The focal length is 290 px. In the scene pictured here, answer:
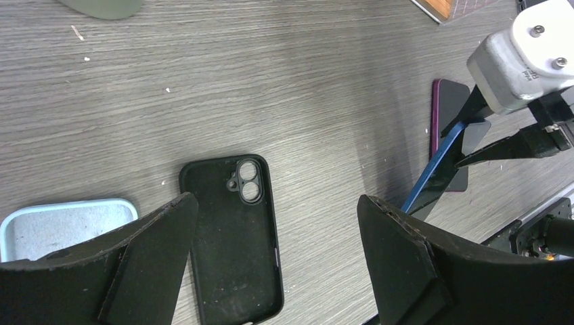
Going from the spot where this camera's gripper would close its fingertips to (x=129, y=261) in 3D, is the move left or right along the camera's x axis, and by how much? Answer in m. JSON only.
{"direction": "left", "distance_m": 0.041}

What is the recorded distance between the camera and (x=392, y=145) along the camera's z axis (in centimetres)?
34.3

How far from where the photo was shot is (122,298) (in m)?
0.078

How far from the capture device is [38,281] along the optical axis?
0.168ft

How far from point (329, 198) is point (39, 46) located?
0.263m

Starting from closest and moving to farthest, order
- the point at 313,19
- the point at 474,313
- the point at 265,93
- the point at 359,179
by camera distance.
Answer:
the point at 474,313 → the point at 265,93 → the point at 313,19 → the point at 359,179

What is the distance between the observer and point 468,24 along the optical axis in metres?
0.406

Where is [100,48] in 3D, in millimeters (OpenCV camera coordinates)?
(-133, -82, 207)

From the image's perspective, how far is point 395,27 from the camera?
341 mm

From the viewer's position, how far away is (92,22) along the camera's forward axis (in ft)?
0.671

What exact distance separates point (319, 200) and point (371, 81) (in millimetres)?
145

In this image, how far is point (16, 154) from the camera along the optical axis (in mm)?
188

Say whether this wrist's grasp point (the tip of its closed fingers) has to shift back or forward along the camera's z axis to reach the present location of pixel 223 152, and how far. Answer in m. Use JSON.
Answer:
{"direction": "forward", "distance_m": 0.102}

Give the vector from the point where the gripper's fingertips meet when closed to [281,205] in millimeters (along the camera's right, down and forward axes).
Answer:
(-2, 22, 130)

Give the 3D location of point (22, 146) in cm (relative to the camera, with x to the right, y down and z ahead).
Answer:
(-17.3, -1.1, 18.9)

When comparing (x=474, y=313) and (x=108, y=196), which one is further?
(x=108, y=196)

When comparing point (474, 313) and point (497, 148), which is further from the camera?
point (497, 148)

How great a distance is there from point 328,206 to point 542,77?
0.201 metres

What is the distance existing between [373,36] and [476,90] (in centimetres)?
13.4

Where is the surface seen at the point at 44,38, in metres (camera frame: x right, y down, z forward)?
(-0.162, -0.083, 0.193)

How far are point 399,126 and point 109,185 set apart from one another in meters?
0.303

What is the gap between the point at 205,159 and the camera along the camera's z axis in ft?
0.799

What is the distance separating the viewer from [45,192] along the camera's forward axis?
0.196m

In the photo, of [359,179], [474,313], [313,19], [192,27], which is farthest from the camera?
[359,179]

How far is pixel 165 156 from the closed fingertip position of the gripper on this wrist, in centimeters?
12.5

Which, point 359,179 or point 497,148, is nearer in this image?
point 497,148

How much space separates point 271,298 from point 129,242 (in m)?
0.219
